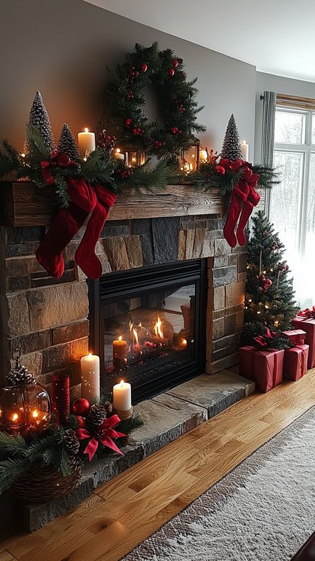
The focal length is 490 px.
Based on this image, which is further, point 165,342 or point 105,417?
point 165,342

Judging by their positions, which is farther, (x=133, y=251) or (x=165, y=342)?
(x=165, y=342)

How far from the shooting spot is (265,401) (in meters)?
3.29

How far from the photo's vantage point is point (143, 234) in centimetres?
281

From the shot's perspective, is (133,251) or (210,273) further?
(210,273)

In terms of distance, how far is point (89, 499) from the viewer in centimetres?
224

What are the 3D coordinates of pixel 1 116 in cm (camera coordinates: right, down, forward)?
(-72, -76, 225)

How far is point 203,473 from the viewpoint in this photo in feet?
8.09

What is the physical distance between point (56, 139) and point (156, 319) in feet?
4.37

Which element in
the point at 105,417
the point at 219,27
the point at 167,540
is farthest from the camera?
the point at 219,27

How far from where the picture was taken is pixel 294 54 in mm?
3609

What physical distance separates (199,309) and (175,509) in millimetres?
1536

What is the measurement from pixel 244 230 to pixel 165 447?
179 cm

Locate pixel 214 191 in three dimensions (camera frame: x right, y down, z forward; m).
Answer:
(0.37, -0.57, 3.14)

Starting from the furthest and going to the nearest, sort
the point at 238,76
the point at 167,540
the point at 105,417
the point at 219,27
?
the point at 238,76, the point at 219,27, the point at 105,417, the point at 167,540

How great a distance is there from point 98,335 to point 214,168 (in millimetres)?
1253

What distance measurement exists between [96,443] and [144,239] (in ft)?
3.80

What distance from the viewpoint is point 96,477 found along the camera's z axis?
2279mm

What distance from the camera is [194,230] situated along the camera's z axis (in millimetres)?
3191

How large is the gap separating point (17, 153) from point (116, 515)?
1.65 m

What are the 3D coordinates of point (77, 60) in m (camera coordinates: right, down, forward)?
(-0.42, -1.16, 2.55)

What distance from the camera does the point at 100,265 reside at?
91.2 inches

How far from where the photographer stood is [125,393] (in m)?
2.55
